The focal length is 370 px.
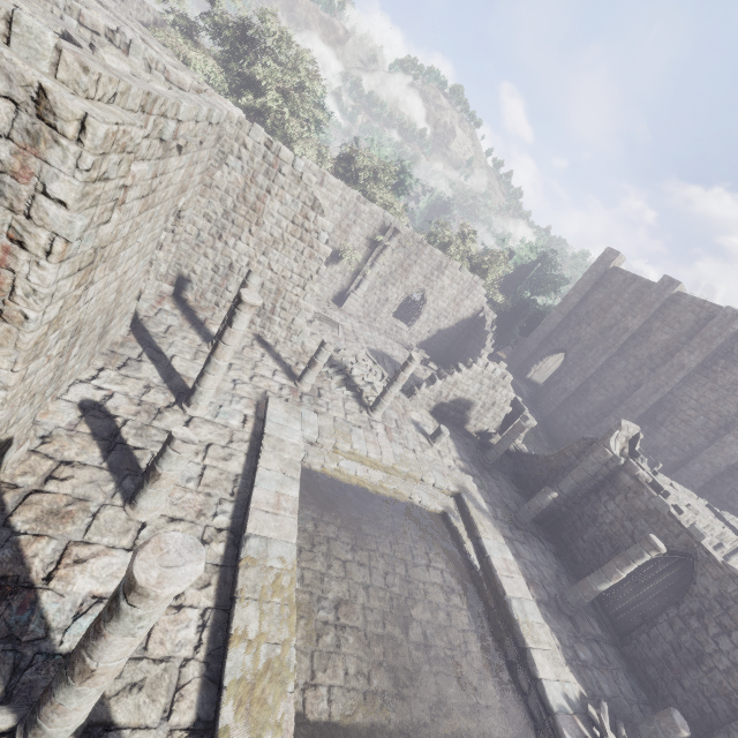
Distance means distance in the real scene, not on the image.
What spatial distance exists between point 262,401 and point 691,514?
57.4 feet

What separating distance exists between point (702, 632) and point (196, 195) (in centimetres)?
2188

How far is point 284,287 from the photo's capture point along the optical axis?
1547 cm

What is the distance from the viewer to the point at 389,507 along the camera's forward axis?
40.7ft

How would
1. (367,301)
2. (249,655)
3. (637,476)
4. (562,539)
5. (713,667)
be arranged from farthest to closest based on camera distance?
(367,301) > (562,539) > (637,476) > (713,667) > (249,655)

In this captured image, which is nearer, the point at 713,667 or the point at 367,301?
the point at 713,667

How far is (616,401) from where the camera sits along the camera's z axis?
26375 mm

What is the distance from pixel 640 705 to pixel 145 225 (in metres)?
19.8

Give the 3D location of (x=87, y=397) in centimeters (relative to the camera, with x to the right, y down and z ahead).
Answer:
(-691, 69, 904)

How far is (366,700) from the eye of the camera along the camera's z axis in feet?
24.4

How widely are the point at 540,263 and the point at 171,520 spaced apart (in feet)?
144

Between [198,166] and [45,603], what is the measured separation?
11311 millimetres

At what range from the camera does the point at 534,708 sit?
948cm

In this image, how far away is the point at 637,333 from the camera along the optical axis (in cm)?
2642

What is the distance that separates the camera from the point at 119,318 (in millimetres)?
10625

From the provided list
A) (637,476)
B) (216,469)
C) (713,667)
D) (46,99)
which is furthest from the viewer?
(637,476)

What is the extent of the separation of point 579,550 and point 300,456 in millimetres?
12959

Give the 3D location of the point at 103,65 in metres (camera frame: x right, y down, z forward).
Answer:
(-3.43, -3.92, 4.76)

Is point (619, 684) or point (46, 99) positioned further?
point (619, 684)

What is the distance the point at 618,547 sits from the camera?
1452cm

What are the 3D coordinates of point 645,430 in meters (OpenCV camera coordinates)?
(18.48, 4.13, 24.69)

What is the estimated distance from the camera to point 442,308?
90.9ft
